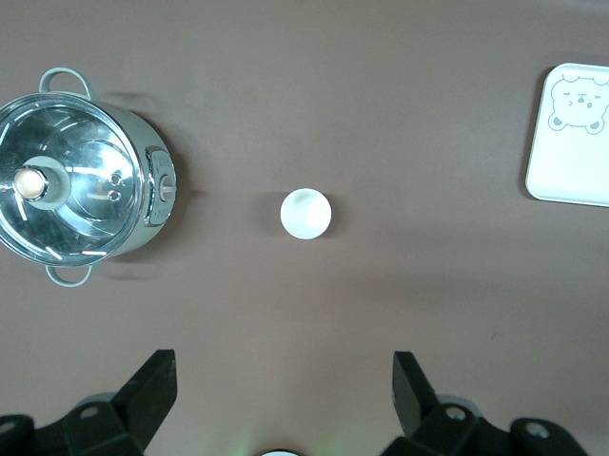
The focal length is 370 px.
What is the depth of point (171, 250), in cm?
65.9
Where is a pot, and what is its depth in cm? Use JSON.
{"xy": [88, 171], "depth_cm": 59.6}
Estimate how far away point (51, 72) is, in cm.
50.2
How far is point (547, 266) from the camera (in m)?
0.651
